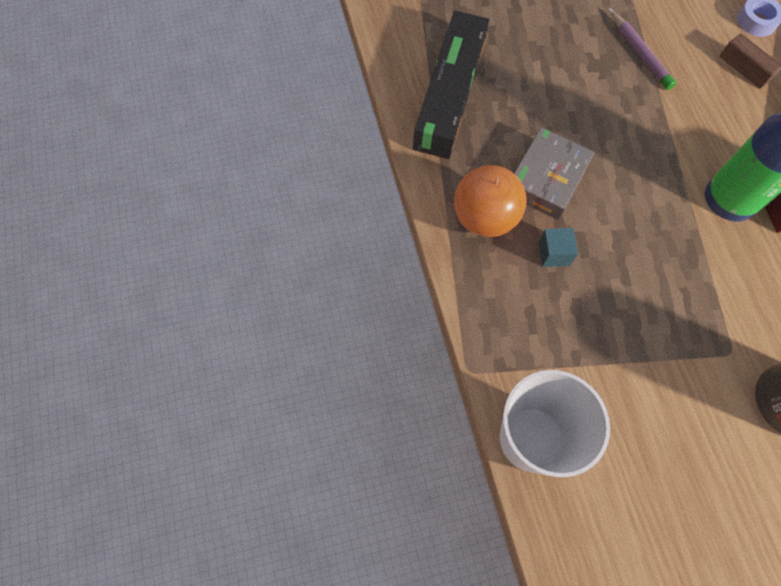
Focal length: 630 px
What is the depth separation between the marker at [644, 52] and the point at [47, 437], the farther of the two? No need to be exact. Answer: The point at [47, 437] is farther by 45 cm.
Would you say the block at [750, 60] sits under 100 cm away from the camera? (Y/N) Answer: Y
what is distance of the box at [551, 172] to the camera
No need to be exact. Answer: Depth: 71 cm.
Do you think the point at [27, 408] or the point at [764, 59] is closer to the camera? Answer: The point at [764, 59] is nearer.
Please tell me the depth of the point at [640, 99] as seen from the camera. No need to be exact. Answer: About 79 cm.
How far from the camera would you say the point at [637, 45] is? No need to be exact. Answer: It's roughly 80 cm from the lens.
Depth of the point at [415, 144] from the viewer? No need to be exact. Answer: It's about 74 cm away.
I want to know how far the point at [755, 123] is from the camera. No need to be exact. Answer: Roughly 78 cm from the viewpoint.
